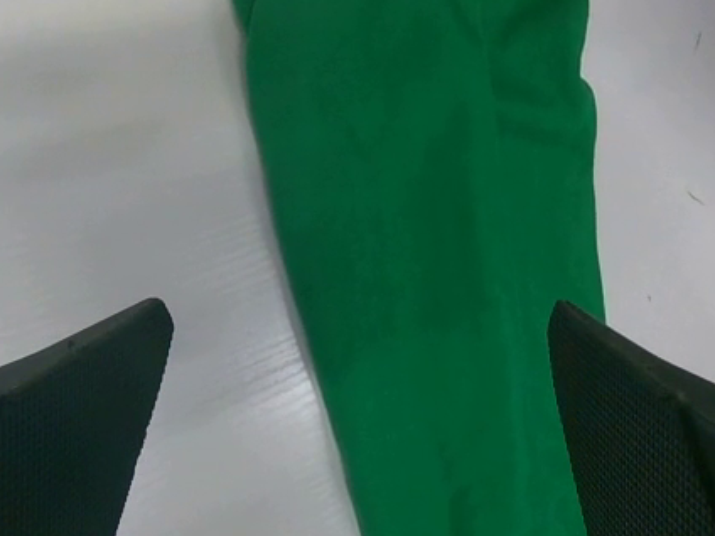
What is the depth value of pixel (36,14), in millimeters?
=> The camera is 216 mm from pixel (36,14).
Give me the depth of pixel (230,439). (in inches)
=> Around 10.8 in.
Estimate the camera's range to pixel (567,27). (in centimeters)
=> About 32.2 cm from the camera.
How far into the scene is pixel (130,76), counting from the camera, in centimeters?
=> Its depth is about 23.3 cm.
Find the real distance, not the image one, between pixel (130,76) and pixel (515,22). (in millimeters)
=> About 178 mm apart.
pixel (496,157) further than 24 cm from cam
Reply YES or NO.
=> YES
